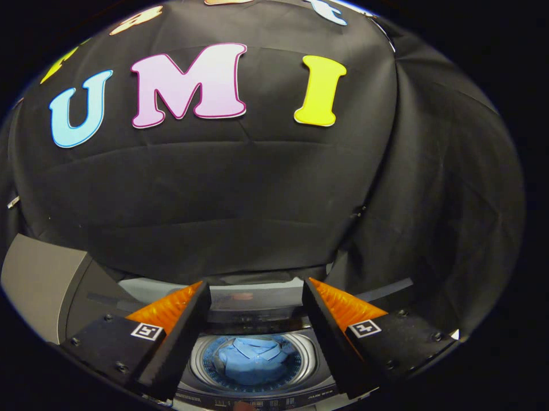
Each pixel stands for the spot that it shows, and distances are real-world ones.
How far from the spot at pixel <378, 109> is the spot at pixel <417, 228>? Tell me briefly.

Around 52.7 cm, point to point.

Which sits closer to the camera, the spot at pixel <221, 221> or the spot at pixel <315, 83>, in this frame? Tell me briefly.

It looks like the spot at pixel <315, 83> is nearer.

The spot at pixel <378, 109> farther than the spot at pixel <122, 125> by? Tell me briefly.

15.1 cm more distance.

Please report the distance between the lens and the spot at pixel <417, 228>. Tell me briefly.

About 57.4 cm from the camera.

